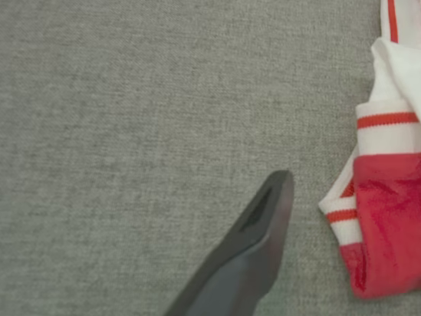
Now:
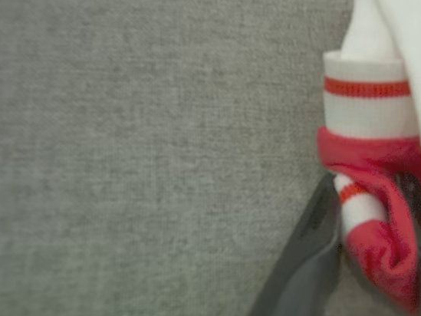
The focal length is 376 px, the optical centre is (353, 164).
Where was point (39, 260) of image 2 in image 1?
[156, 204]
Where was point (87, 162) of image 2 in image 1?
[191, 150]
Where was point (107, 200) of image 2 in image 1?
[201, 174]
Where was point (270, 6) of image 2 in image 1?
[312, 67]
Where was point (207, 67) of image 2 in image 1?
[269, 101]
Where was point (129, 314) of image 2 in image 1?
[209, 243]
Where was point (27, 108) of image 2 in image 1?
[154, 114]
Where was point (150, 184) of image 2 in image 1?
[229, 167]
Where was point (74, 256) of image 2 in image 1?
[178, 205]
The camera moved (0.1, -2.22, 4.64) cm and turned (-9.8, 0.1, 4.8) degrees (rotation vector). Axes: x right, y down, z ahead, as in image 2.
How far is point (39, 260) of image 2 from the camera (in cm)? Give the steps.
In image 1: (156, 204)
Lens distortion: too large to triangulate
Depth ≈ 7.5 cm
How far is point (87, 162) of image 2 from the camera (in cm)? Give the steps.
In image 1: (191, 150)
Lens distortion: small
Without the rotation = (191, 150) rotated by (9.8, -0.1, -4.8) degrees = (184, 99)
Disparity in x = 184 − 87 = 97 px
Pixels from centre = 184 − 353 = -169 px
Depth = (focal length × move right − pixels from centre × move ahead) / disparity = (376 × 0.1 − (-169) × 4.64) / 97 = (37.6 − (-784.16)) / 97 = 821.76 / 97 = 8.5 cm
